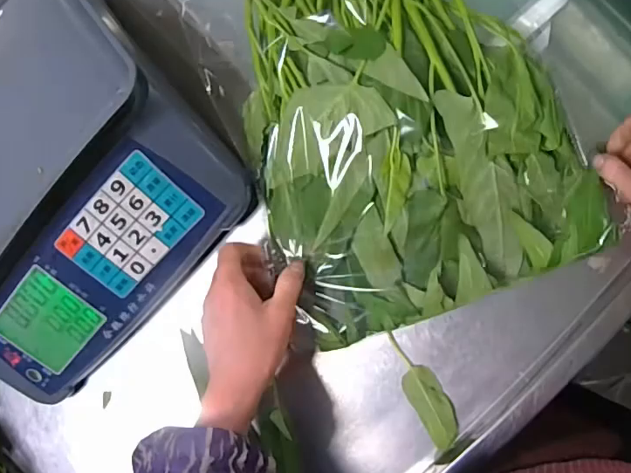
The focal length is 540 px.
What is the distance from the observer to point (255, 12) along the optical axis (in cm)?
45.3

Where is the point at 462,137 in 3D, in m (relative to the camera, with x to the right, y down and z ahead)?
(0.109, -0.075, 0.390)

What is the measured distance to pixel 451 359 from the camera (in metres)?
0.44

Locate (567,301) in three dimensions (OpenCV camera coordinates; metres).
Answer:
(0.215, 0.056, 0.424)

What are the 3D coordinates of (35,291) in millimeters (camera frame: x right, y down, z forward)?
(-251, 45, 434)

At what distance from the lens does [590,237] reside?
38.3cm

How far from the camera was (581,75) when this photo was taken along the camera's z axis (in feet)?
2.01

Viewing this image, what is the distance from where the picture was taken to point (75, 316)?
1.489 feet

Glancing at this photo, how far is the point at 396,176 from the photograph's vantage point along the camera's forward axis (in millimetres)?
402

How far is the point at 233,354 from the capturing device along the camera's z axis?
37.1cm

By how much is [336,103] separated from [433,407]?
0.853 ft

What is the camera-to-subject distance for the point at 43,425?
51.3 centimetres

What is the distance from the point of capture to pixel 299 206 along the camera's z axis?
43.0 cm
